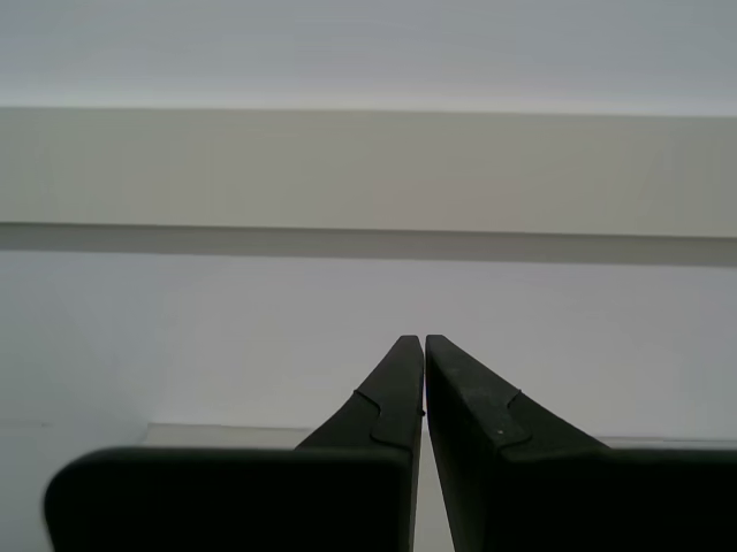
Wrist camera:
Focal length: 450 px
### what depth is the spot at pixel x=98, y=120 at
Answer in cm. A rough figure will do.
42 centimetres

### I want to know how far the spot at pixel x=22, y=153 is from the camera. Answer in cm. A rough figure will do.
43 centimetres

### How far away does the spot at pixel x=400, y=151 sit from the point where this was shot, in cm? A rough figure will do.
44 centimetres

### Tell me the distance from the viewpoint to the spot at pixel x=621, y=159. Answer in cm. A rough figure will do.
44 centimetres

